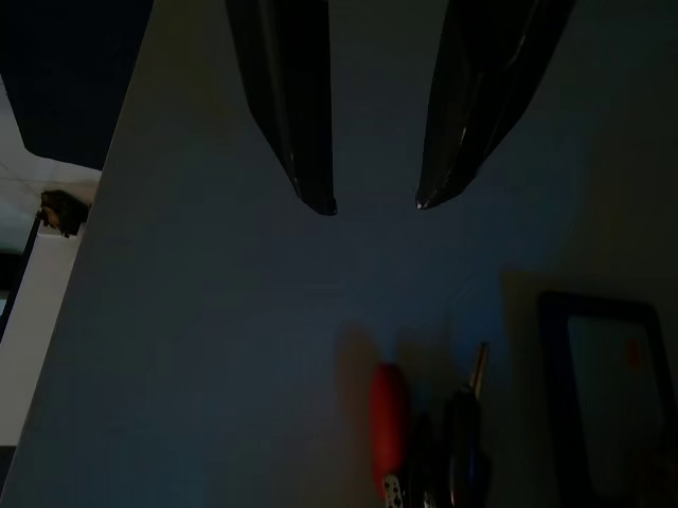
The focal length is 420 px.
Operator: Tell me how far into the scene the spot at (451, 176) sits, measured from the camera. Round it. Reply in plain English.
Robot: The estimated depth of the spot at (451, 176) from the camera is 3 inches.
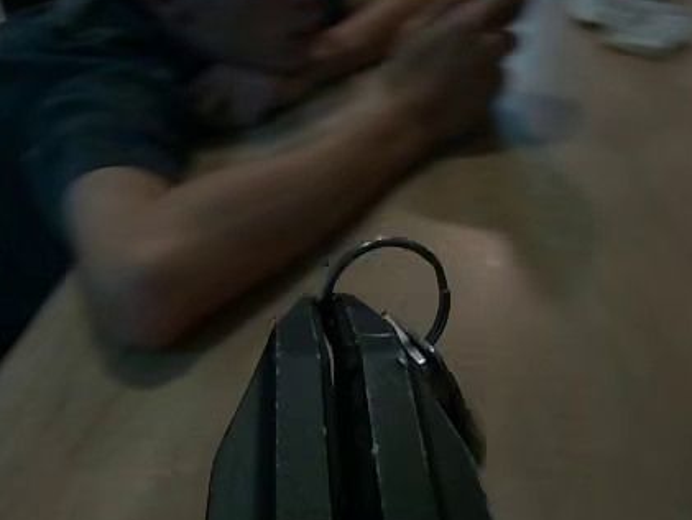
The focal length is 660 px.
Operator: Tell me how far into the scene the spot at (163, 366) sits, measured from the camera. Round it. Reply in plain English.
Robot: The estimated depth of the spot at (163, 366) from the camera is 14 inches.
